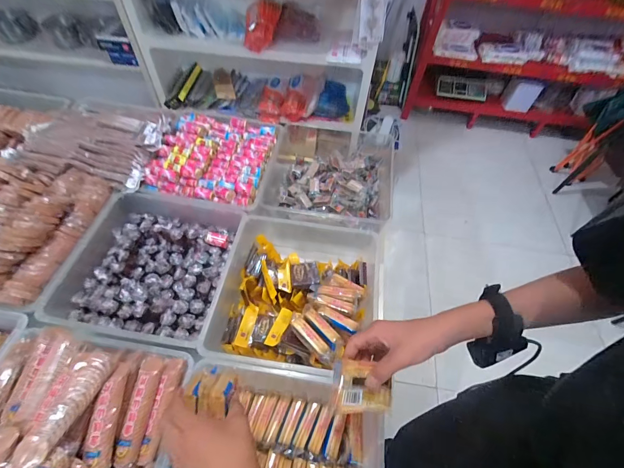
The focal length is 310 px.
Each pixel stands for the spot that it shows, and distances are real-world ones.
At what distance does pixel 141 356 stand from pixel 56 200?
12.75 inches

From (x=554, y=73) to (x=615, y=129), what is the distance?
0.40 meters

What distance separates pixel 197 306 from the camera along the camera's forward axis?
1.926 feet

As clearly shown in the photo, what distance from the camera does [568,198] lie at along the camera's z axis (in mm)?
1574

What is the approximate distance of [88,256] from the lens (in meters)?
0.63

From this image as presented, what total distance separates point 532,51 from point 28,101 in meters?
2.06

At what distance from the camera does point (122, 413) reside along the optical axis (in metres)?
0.43

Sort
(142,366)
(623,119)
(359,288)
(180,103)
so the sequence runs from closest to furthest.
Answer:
1. (142,366)
2. (359,288)
3. (180,103)
4. (623,119)

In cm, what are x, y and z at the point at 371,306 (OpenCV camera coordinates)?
(11.8, 14.5, 61.6)

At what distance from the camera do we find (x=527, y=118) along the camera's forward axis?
5.720ft

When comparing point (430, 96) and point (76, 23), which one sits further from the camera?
point (430, 96)

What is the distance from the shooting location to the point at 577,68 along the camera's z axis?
1.54m

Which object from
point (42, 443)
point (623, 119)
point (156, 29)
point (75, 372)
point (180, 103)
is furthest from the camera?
point (623, 119)

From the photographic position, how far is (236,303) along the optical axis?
63.7cm

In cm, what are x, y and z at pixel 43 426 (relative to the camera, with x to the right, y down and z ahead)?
(-32.6, 23.4, 37.5)

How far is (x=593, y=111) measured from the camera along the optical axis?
159.9cm

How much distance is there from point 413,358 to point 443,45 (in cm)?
172.4

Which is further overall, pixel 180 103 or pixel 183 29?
pixel 180 103

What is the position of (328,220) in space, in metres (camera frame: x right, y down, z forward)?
(0.037, -0.029, 0.681)

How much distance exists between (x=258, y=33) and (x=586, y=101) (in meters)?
1.69

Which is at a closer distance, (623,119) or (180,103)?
(180,103)

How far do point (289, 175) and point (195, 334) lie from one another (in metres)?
0.45

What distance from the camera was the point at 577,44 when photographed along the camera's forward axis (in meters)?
1.48
